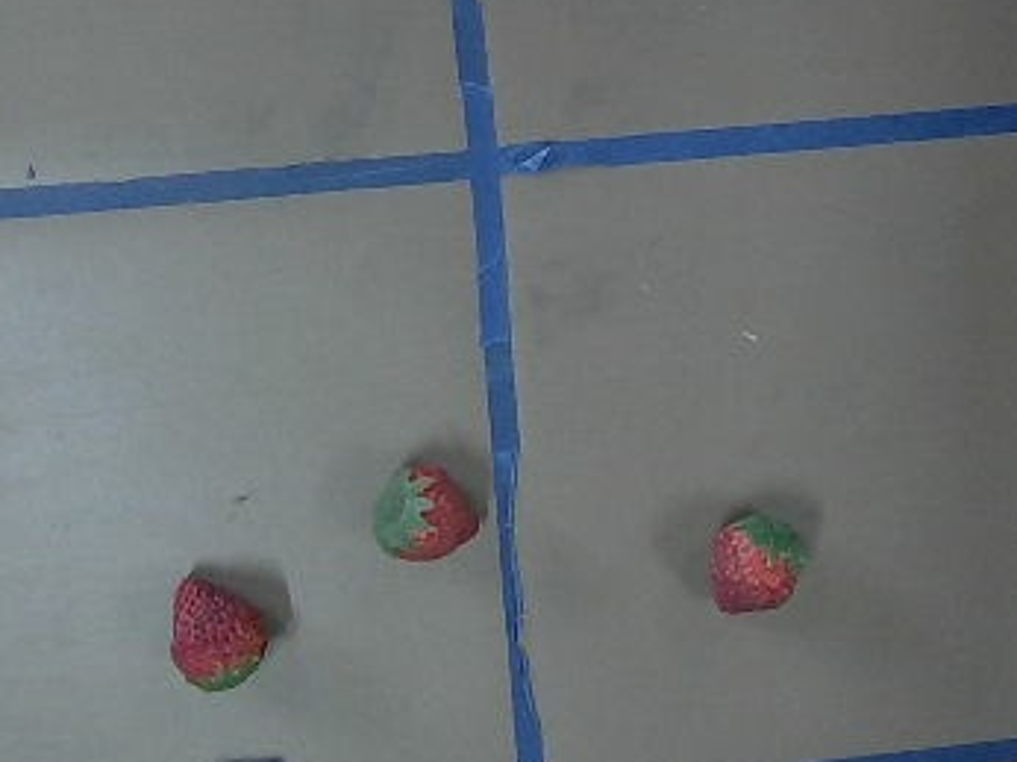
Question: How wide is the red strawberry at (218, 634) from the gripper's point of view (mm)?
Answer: ~31 mm

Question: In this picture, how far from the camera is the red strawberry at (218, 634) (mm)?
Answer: ~451 mm

